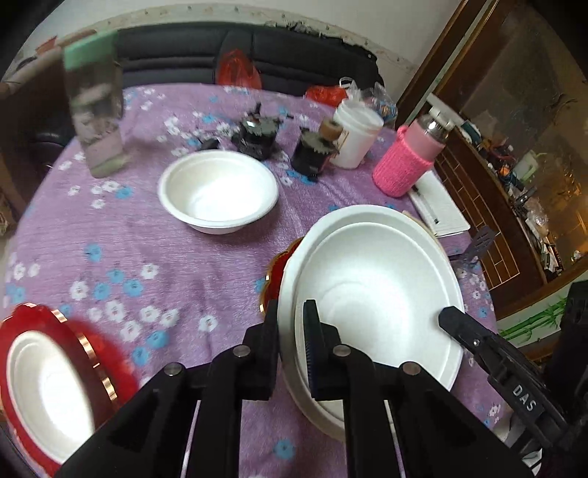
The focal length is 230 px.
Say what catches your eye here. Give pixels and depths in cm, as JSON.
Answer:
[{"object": "desk", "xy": [146, 257], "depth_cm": 20.8}, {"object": "white plate", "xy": [378, 294], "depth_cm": 17.0}]

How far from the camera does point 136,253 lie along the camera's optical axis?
20.6 cm

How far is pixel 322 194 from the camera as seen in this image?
0.337 metres

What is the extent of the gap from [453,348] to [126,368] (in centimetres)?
28.4

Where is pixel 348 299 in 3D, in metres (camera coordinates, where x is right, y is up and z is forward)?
(0.041, -0.040, 0.165)

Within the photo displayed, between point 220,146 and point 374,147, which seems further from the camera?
point 374,147

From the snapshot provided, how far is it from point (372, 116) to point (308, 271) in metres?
0.337

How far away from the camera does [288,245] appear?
27.2 centimetres

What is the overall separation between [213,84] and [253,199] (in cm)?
110.0

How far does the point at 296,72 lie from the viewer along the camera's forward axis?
1.018m

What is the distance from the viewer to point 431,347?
0.457ft

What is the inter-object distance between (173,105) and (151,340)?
0.431 metres

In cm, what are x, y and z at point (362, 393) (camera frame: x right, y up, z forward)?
(2.1, -4.4, 5.5)

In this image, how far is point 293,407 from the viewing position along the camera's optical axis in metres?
0.182

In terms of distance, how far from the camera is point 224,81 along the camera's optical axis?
0.674 m

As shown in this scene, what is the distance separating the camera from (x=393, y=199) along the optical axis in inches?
15.48

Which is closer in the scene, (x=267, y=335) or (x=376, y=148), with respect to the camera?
(x=267, y=335)

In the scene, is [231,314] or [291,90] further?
[291,90]
